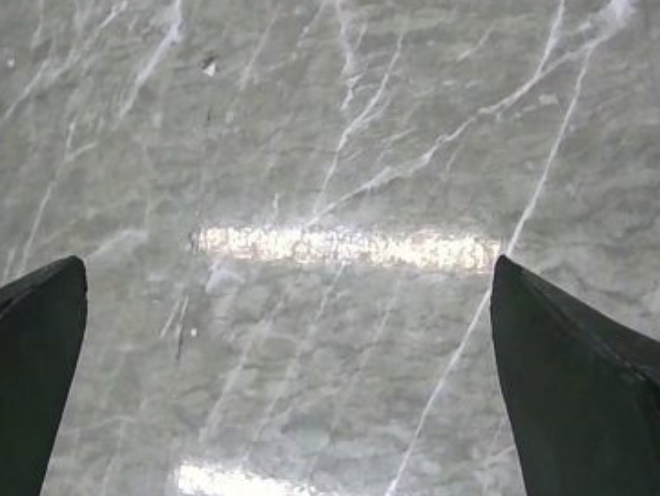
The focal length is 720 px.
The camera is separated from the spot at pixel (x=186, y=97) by 438 millimeters.
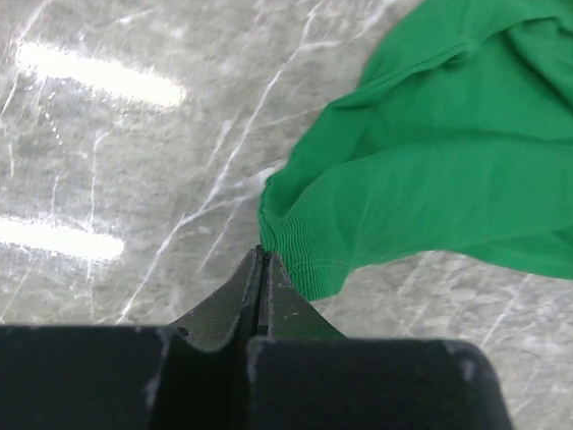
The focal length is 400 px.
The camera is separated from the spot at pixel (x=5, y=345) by 33 millimeters.
